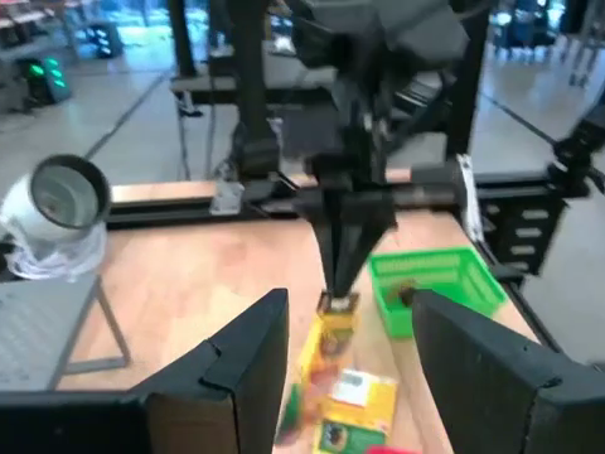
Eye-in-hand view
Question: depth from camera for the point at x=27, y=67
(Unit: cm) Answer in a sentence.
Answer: The camera is separated from the point at x=27, y=67 by 404.9 centimeters.

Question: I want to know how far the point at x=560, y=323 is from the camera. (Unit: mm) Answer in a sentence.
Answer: From the lens, the point at x=560, y=323 is about 1569 millimeters away.

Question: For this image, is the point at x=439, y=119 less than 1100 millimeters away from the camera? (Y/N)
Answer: Y

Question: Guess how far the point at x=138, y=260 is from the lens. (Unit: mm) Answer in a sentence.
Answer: The point at x=138, y=260 is at a depth of 670 millimeters.

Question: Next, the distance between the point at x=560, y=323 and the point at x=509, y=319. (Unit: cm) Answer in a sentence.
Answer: The segment joining the point at x=560, y=323 and the point at x=509, y=319 has a length of 131.6 centimeters.

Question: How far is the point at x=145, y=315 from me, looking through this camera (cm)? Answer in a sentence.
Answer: The point at x=145, y=315 is at a depth of 56.2 centimeters.

